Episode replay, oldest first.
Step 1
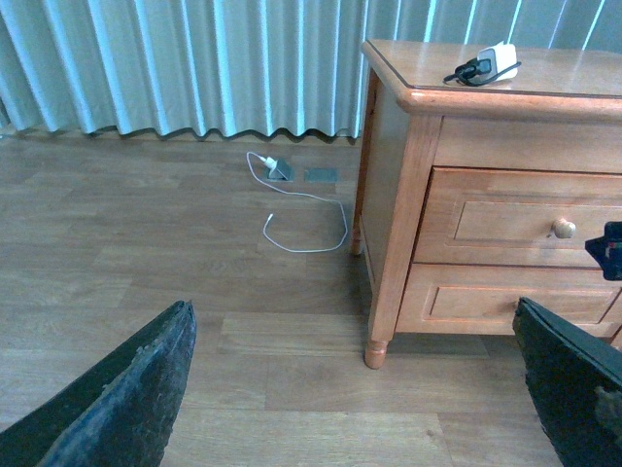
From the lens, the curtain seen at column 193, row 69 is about 1.53 metres away.
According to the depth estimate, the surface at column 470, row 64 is 0.44 metres from the camera.
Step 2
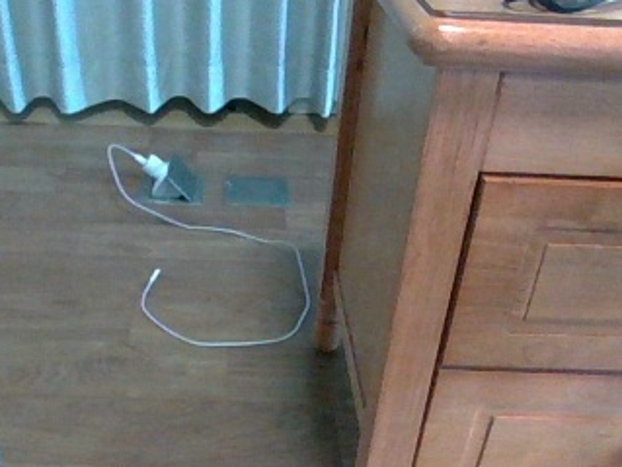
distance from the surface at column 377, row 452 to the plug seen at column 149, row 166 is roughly 0.93 metres
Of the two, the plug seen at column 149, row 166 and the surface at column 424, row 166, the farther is the plug seen at column 149, row 166.
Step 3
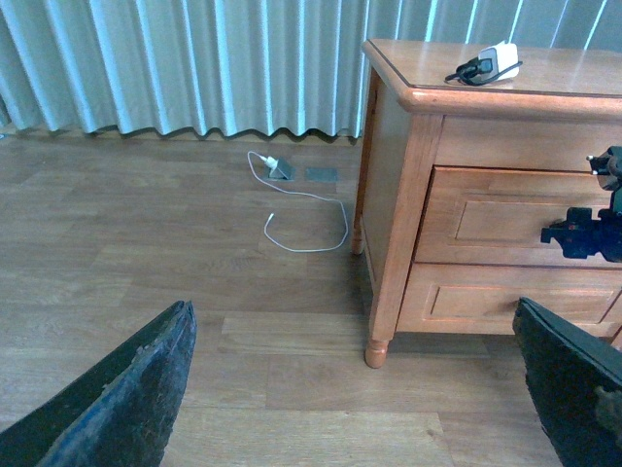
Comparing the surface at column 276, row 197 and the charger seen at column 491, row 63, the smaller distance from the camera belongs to the charger seen at column 491, row 63.
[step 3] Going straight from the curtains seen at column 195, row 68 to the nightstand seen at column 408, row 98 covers 1.35 metres.
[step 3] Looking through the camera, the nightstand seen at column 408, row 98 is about 0.42 metres away.
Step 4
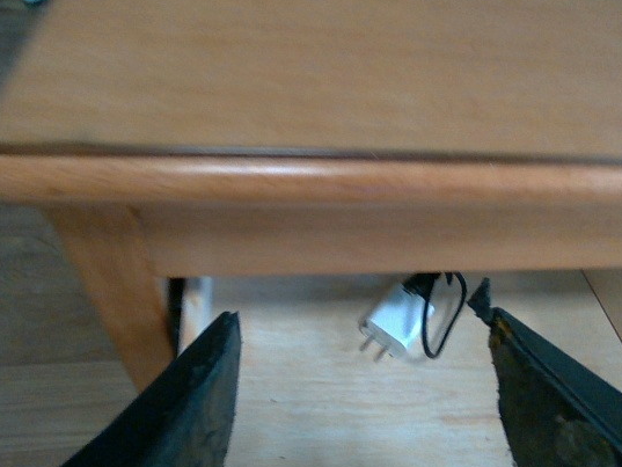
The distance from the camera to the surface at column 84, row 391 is 0.61 metres.
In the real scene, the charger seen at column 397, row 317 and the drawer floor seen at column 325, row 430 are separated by 0.10 metres, point to point.
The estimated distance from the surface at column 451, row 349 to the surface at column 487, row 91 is 0.21 metres.
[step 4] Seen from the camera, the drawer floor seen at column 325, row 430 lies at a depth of 0.32 metres.
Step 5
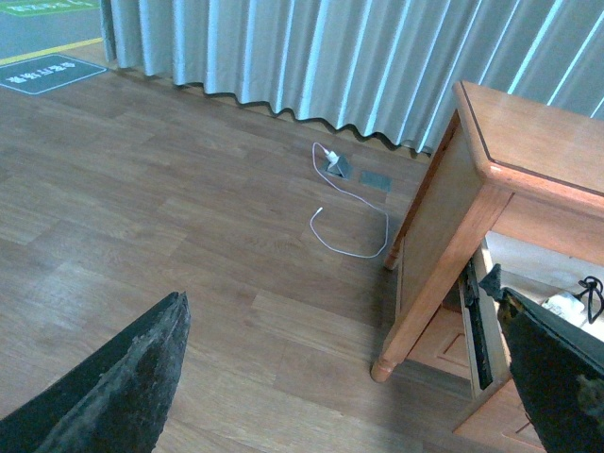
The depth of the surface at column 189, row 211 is 1.07 metres.
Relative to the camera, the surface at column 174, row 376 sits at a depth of 0.09 metres.
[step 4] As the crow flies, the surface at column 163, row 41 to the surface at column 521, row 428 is 0.22 metres.
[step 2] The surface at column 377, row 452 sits 0.61 metres from the camera.
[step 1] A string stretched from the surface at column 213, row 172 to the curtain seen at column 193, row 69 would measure 0.45 metres.
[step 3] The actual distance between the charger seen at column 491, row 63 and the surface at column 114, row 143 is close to 1.58 metres.
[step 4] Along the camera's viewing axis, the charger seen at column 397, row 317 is 0.36 metres out.
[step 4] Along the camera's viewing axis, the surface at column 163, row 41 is 0.23 metres out.
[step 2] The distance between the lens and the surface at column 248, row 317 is 1.08 metres.
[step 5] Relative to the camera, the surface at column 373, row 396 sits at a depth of 0.73 metres.
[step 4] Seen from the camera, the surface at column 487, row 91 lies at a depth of 0.23 metres.
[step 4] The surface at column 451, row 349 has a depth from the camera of 0.37 metres.
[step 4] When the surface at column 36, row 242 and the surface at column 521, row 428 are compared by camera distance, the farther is the surface at column 36, row 242.
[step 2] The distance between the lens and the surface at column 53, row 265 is 1.16 metres.
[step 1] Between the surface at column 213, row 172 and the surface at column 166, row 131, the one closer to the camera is the surface at column 213, row 172.
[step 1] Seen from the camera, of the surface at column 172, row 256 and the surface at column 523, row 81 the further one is the surface at column 172, row 256.
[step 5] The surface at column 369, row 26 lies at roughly 1.48 metres from the camera.
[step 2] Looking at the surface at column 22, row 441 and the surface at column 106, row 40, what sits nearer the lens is the surface at column 22, row 441.
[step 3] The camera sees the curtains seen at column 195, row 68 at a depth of 1.53 metres.
